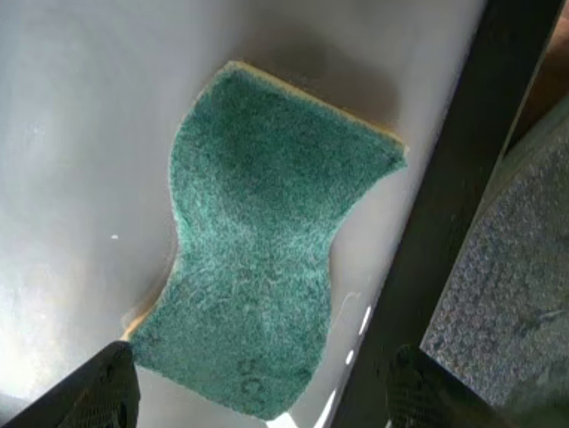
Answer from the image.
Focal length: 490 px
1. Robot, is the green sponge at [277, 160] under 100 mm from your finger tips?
yes
